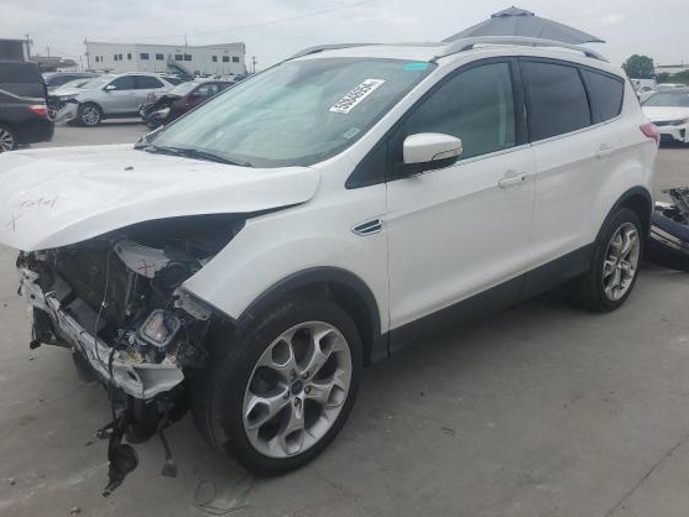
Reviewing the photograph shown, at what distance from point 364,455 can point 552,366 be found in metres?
1.52

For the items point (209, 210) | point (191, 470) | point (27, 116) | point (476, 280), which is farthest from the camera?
point (27, 116)

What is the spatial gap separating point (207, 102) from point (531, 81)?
2003mm

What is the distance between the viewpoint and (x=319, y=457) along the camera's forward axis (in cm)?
302

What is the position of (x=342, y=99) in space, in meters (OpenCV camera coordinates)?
(-0.01, -0.81, 3.29)

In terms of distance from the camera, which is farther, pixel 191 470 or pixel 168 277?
pixel 191 470

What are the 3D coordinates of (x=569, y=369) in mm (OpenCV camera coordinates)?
(1354, 666, 3947)

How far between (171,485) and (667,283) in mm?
4486

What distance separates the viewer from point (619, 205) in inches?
178

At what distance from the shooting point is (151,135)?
3996mm

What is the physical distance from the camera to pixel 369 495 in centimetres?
277

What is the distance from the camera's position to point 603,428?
3.30 metres

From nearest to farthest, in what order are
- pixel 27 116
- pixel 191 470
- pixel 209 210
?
pixel 209 210, pixel 191 470, pixel 27 116

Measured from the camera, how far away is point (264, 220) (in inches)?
102

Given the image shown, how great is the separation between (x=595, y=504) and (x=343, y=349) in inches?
48.5

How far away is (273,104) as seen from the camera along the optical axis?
3.58m

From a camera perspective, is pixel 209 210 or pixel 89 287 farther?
pixel 89 287

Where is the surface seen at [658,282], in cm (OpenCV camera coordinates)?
(267, 20, 558)

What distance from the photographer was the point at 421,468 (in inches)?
117

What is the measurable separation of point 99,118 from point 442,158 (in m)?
19.0

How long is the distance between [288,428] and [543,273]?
200 centimetres

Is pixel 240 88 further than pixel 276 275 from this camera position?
Yes

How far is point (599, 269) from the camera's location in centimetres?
454
